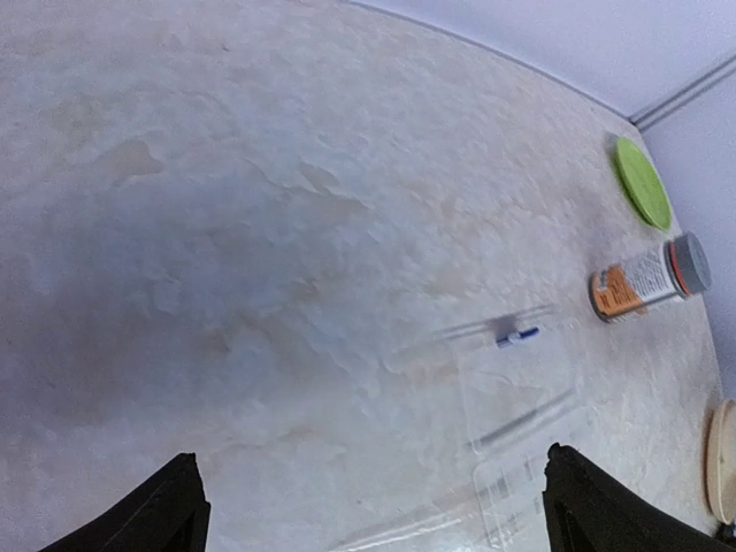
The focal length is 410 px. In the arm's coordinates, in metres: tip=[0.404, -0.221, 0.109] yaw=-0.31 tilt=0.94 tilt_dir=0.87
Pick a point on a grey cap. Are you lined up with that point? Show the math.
Grey cap: at (691, 259)
Spot straight below the gripper: (277, 457)
Gap right in the picture: about 0.276 m
Gap up in the picture: about 0.112 m
Picture right, in the arm's axes = (cos(yaw), sin(yaw)) = (cos(-0.31), sin(-0.31)) = (0.952, -0.305)
Picture up, in the arm's axes = (-sin(yaw), cos(yaw)) = (0.305, 0.952)
Move = gap right * picture right + gap up * picture up = 0.276 * (0.952, -0.305) + 0.112 * (0.305, 0.952) = (0.297, 0.022) m
Goal = tip + move = (0.404, -0.221) + (0.297, 0.022) = (0.701, -0.199) m
Length of the move = sqrt(0.297^2 + 0.022^2) = 0.298 m
Lined up (within 0.02 m)? 0.298 >= 0.02, so no
